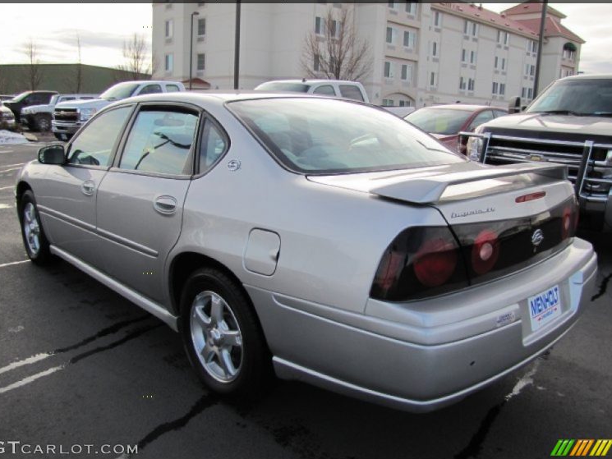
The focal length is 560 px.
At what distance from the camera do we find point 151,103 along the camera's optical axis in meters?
3.63

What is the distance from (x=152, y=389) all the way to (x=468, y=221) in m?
1.93

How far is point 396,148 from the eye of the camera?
3.28 meters

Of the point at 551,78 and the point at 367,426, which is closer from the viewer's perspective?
the point at 367,426

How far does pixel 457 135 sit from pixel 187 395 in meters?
7.20

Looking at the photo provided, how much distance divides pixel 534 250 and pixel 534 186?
0.31 m

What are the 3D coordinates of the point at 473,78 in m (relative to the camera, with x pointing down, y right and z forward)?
(-16.40, 18.19, 60.40)

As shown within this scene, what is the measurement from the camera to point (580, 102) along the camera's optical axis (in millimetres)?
6803

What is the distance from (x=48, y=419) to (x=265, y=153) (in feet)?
5.60

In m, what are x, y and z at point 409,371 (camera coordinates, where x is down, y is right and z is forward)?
(0.54, 0.39, 2.10)

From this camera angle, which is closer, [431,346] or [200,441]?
[431,346]

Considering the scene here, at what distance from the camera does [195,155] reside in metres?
3.08

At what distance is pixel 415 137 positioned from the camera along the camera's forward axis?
3.57 m

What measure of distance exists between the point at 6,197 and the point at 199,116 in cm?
667

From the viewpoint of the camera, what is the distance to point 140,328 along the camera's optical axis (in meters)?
3.89

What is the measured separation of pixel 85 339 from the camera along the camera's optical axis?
3.66m

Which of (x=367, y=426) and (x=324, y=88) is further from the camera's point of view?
(x=324, y=88)

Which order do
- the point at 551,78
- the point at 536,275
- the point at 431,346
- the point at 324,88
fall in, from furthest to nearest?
1. the point at 551,78
2. the point at 324,88
3. the point at 536,275
4. the point at 431,346

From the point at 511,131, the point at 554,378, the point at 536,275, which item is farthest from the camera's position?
the point at 511,131

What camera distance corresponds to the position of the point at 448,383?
2135 mm

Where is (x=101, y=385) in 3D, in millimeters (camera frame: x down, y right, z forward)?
(866, -1134, 3085)

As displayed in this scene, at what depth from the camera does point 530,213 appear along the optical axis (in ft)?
8.46

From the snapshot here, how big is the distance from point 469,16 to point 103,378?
6143cm
